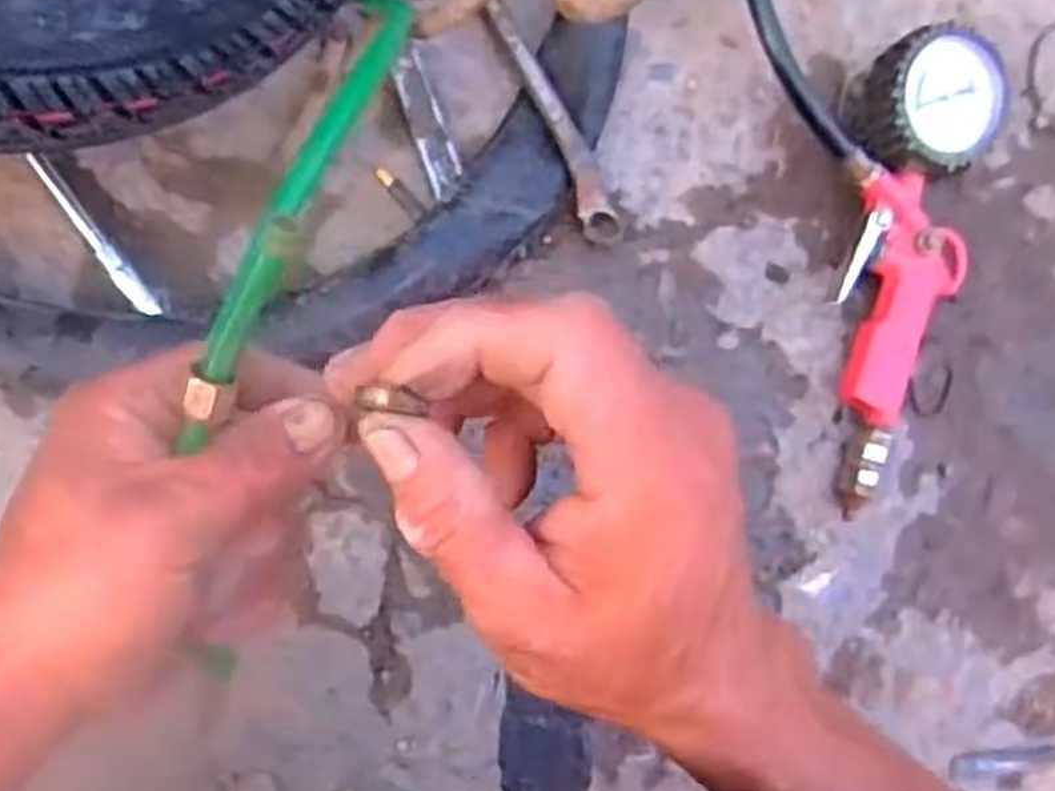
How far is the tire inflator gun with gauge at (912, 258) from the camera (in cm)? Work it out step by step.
Edge pixels: (971, 27), (846, 510)
Real span ≈ 26.4 cm
Span in pixels = √((971 - 846)² + (510 - 27)²) = 499 px
Focal length ≈ 1000 px
Depth = focal length · real span / span in pixels = 1000 · 26.4 / 499 = 52.9 cm
